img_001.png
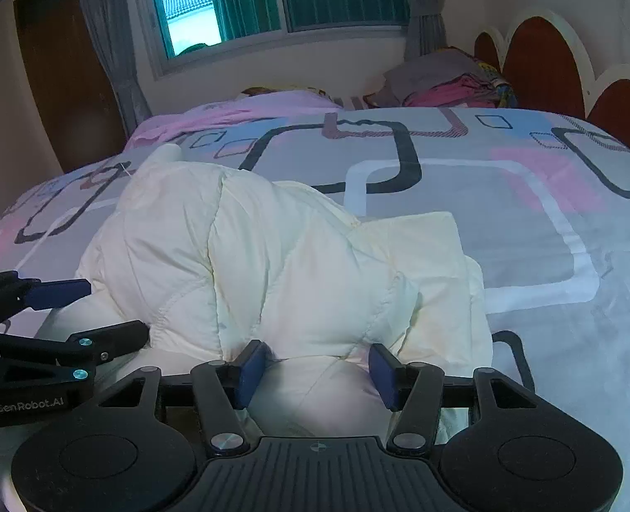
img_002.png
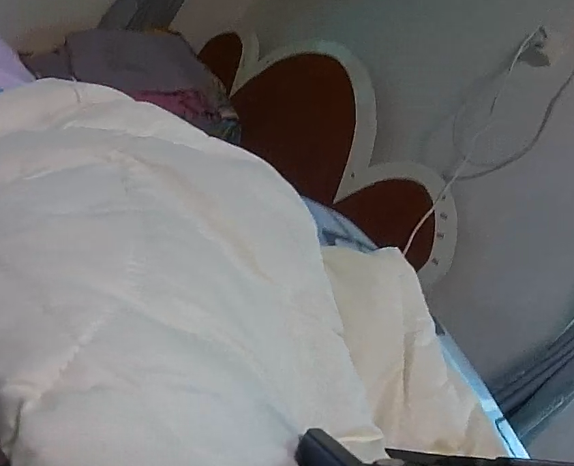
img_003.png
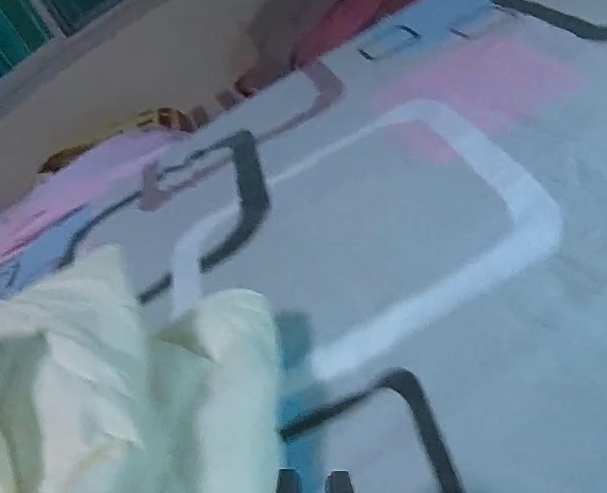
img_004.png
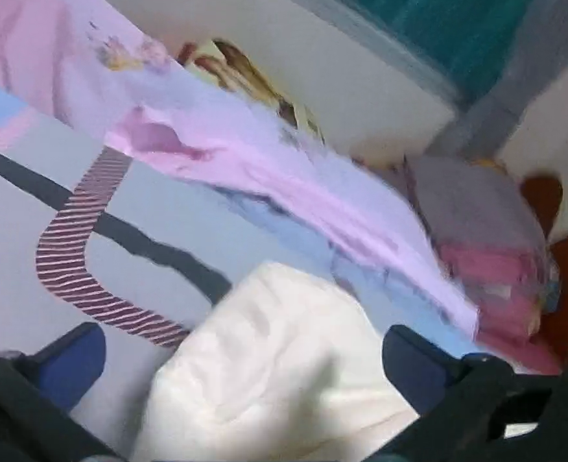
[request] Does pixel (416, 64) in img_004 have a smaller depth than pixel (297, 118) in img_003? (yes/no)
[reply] No.
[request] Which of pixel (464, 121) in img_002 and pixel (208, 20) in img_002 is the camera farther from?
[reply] Pixel (208, 20) in img_002.
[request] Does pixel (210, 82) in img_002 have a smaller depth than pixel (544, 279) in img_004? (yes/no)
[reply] No.
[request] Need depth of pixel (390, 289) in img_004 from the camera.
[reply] 56.5 cm.
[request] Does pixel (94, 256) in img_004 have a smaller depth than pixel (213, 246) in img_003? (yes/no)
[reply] Yes.
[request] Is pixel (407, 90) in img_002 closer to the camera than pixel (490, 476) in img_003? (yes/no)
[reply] No.
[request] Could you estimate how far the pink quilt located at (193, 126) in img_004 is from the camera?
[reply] 50.6 cm.
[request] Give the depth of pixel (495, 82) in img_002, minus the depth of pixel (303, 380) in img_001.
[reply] 119.3 cm.
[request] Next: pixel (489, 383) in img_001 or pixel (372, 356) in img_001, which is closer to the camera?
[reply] Pixel (489, 383) in img_001.
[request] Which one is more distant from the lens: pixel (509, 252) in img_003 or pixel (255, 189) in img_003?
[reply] Pixel (255, 189) in img_003.
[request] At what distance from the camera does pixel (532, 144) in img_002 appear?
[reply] 121.9 cm.
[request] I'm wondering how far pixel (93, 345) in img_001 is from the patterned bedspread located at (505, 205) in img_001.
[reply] 36.2 cm.
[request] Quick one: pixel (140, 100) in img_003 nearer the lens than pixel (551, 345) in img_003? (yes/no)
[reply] No.
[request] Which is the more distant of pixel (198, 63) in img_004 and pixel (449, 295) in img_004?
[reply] Pixel (198, 63) in img_004.
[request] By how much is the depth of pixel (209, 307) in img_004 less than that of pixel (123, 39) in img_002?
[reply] 129.7 cm.
